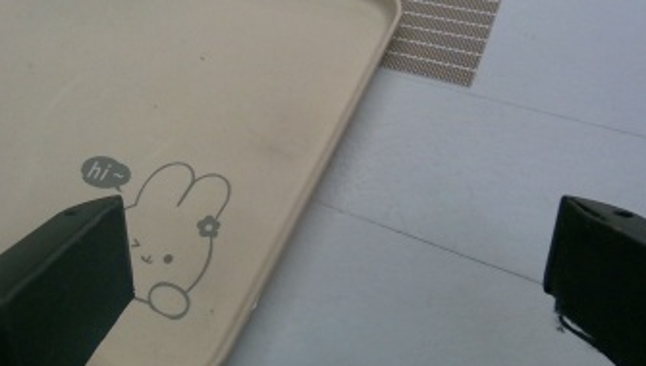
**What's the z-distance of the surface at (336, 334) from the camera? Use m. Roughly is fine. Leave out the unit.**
0.17

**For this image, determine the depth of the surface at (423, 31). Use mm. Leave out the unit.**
261

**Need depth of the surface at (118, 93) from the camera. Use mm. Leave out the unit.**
253

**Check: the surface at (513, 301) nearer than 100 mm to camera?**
No.

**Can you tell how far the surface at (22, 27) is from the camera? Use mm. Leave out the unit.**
297

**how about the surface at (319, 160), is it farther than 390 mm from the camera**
No.

